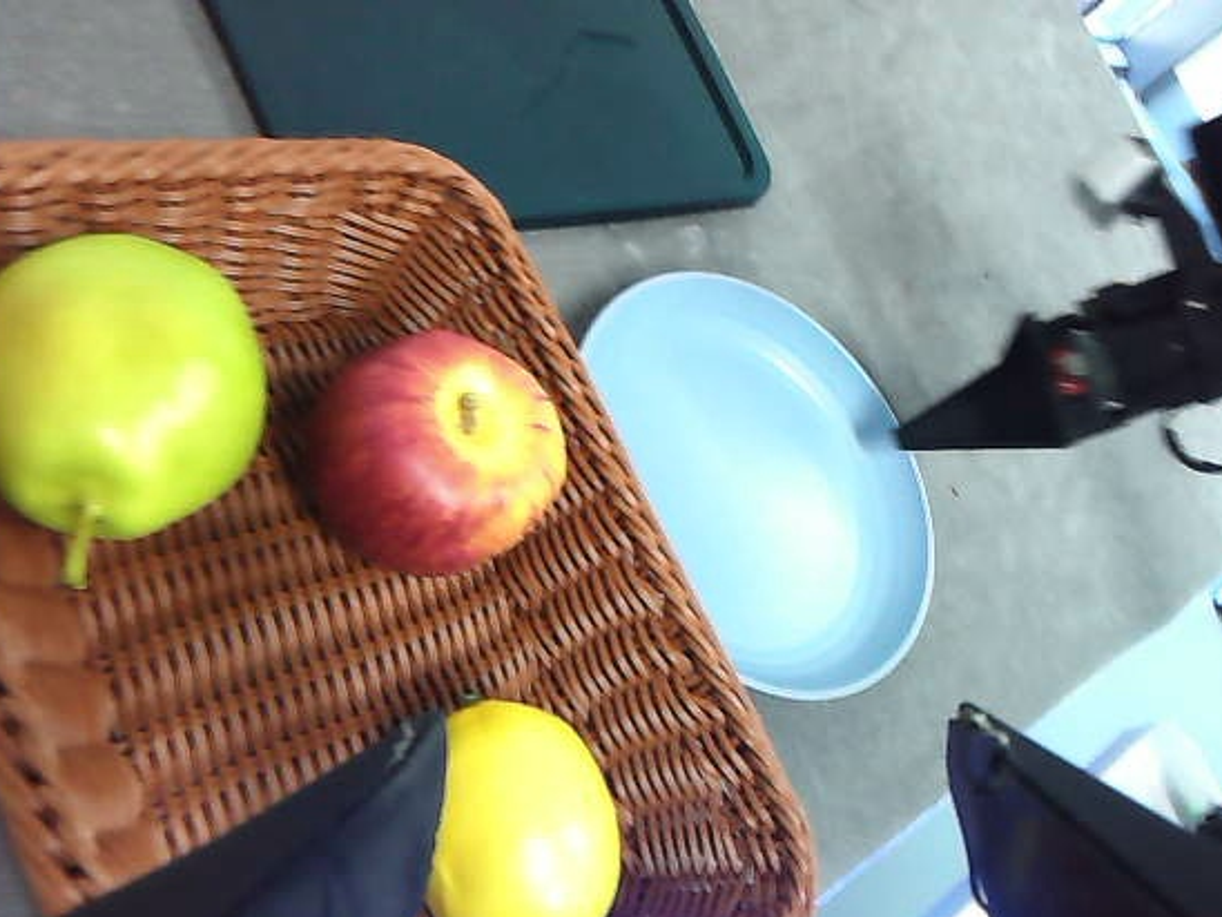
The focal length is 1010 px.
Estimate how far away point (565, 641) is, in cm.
35.1
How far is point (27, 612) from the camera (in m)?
0.252
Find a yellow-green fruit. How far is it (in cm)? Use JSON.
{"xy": [121, 380], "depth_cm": 24.5}
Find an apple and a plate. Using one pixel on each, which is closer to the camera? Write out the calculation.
Apple: at (433, 436), depth ~ 28.5 cm
Plate: at (757, 429), depth ~ 48.3 cm
Comparison: 28.5 < 48.3
Closer: apple
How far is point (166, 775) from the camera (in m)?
0.276
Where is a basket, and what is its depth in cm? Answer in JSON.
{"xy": [230, 657], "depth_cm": 29.7}
